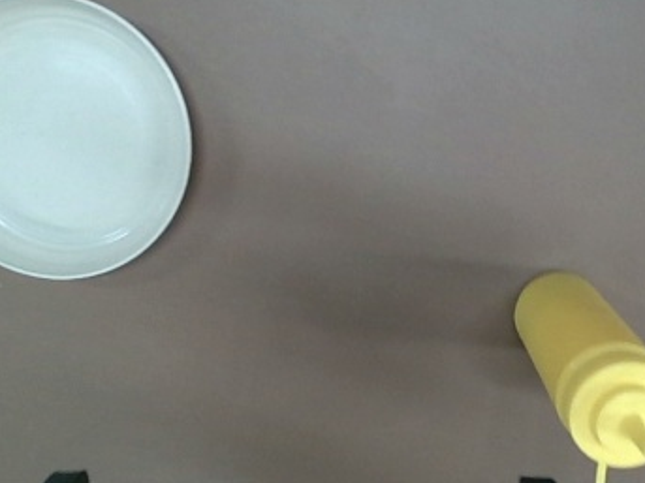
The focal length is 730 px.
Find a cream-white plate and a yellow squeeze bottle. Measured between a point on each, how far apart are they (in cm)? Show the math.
Cream-white plate: at (46, 113), depth ≈ 51.6 cm
Yellow squeeze bottle: at (613, 395), depth ≈ 37.7 cm
Offset across the image ≈ 39.3 cm
Depth offset = 51.6 - 37.7 = 13.9 cm
Total distance = √(offset across the image² + depth offset²) = √(39.3² + 13.9²) = 41.7 cm
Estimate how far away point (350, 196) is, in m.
0.527
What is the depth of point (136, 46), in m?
0.497
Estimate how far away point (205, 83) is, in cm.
51.2
